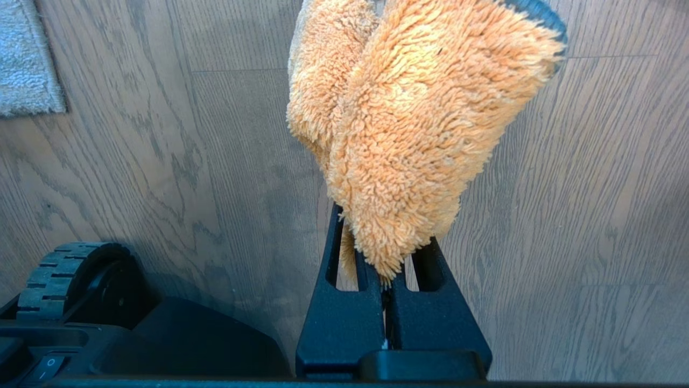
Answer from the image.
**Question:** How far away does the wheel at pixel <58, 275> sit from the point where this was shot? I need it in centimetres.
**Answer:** 38.0

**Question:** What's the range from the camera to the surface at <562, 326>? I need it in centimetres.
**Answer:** 53.8

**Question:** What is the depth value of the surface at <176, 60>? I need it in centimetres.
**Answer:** 38.2

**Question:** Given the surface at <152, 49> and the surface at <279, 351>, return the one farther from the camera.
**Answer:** surface at <279, 351>

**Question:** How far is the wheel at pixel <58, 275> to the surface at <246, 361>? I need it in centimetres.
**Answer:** 24.8

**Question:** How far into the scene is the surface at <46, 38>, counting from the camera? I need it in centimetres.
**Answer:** 37.2

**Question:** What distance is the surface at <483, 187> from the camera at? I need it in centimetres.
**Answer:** 44.1

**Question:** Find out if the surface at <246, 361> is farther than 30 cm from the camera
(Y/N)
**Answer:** Y

